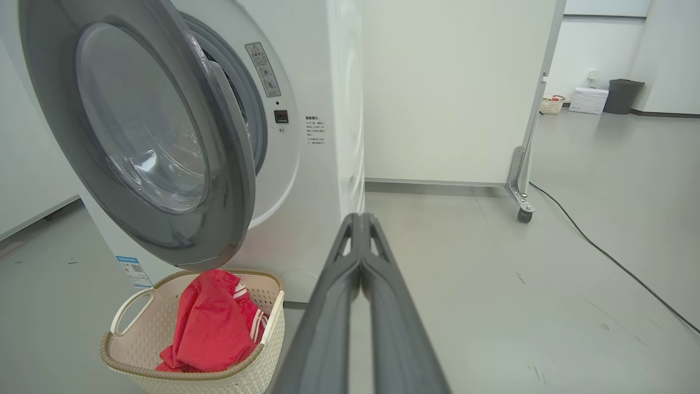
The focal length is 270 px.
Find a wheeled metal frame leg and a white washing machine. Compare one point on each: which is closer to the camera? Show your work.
Wheeled metal frame leg: at (526, 211), depth ≈ 94.5 cm
White washing machine: at (200, 92), depth ≈ 27.0 cm
Depths: 27.0 < 94.5
Answer: white washing machine
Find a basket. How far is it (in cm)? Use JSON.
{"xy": [132, 346], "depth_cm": 48.0}
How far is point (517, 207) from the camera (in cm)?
106.2
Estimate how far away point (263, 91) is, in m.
0.43
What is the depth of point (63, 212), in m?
1.18
